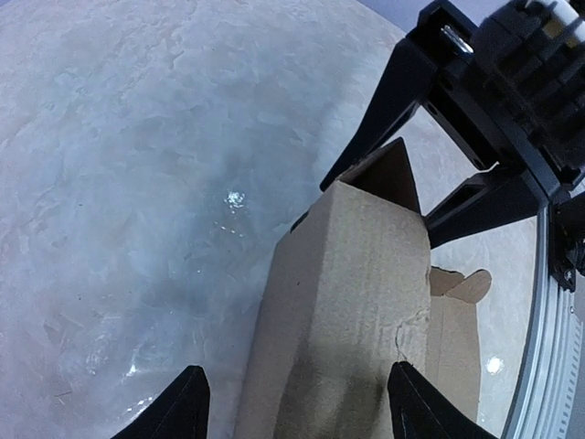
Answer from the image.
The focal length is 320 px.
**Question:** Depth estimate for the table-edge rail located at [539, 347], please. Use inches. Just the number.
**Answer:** 10.4

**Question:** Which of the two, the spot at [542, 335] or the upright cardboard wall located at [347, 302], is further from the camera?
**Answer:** spot at [542, 335]

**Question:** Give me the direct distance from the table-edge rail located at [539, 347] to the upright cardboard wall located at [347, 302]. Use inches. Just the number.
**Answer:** 12.5

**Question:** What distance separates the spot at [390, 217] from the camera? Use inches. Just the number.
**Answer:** 5.1

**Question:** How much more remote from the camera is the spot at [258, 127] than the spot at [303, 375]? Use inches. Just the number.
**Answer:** 5.8

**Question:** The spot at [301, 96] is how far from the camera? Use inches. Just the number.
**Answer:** 10.9

